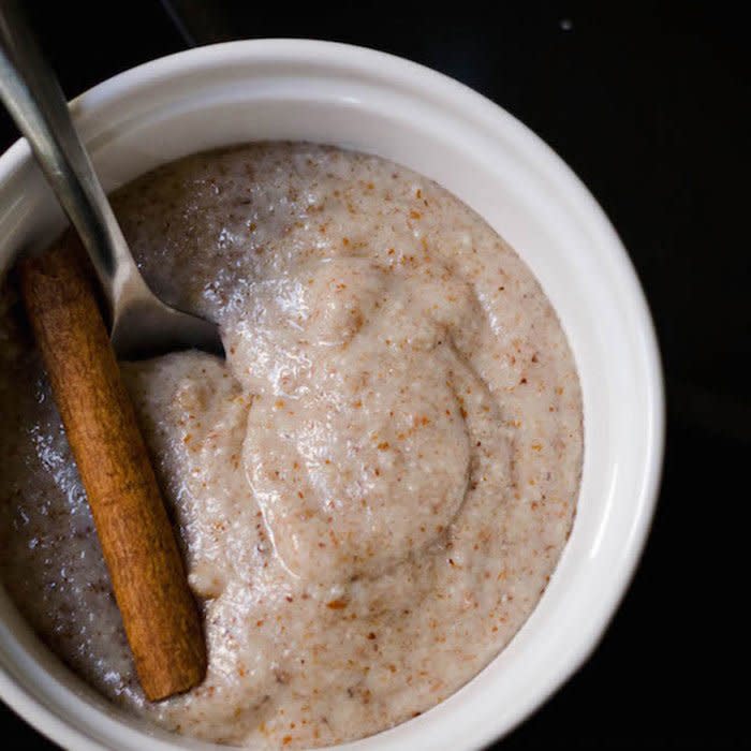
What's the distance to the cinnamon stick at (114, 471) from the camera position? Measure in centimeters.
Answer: around 23.8 centimeters
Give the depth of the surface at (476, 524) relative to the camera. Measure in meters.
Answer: around 0.242 meters
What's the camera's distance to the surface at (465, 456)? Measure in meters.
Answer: around 0.243 meters
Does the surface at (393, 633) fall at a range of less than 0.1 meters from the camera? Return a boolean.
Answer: false
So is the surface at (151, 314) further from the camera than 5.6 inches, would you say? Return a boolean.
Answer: true
